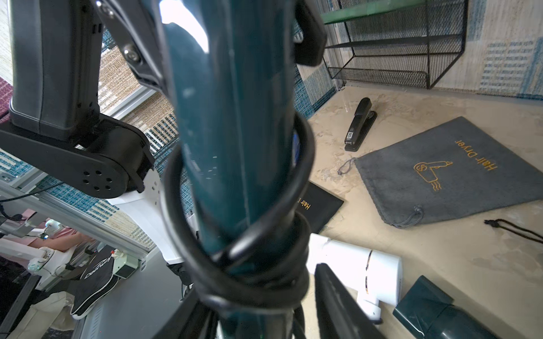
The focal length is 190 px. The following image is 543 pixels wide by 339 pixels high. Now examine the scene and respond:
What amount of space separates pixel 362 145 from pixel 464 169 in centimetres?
21.5

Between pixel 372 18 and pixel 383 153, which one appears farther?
pixel 372 18

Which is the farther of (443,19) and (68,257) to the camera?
(68,257)

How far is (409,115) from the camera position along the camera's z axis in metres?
0.52

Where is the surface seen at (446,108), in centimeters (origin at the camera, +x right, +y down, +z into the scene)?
(45.2, -14.0, 48.2)

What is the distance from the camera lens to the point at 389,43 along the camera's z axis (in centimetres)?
55.9

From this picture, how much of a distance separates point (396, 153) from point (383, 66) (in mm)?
329

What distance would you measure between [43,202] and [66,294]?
52.6 centimetres

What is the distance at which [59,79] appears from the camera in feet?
0.59

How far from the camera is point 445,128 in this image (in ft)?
1.45

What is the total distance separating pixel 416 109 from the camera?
52.8 cm

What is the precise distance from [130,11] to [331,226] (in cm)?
45.9

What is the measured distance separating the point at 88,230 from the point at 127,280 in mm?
224

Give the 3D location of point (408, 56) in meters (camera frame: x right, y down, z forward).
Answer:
(0.407, -0.302, 0.552)

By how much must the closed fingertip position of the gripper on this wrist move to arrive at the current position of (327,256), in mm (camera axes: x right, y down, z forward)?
(108, 102, 257)

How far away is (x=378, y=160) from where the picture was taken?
481mm

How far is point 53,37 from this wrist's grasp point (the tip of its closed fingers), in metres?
0.25

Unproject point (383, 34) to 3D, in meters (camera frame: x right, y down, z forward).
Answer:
(0.344, -0.372, 0.570)

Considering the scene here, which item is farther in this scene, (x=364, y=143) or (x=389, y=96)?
(x=389, y=96)

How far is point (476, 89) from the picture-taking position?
481 millimetres

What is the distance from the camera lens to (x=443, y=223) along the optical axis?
343 mm

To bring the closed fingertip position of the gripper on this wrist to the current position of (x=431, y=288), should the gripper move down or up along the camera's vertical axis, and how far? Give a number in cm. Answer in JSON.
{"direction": "down", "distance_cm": 10.9}

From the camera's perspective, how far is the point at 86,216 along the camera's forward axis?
23.35 inches

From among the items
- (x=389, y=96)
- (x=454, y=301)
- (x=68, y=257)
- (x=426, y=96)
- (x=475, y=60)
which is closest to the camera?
(x=454, y=301)

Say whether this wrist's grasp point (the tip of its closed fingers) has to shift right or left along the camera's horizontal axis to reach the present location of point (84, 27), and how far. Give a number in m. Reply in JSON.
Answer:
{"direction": "left", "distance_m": 0.162}

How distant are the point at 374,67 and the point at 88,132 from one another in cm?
77.8

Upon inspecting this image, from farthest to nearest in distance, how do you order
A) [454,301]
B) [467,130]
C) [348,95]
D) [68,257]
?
[68,257] → [348,95] → [467,130] → [454,301]
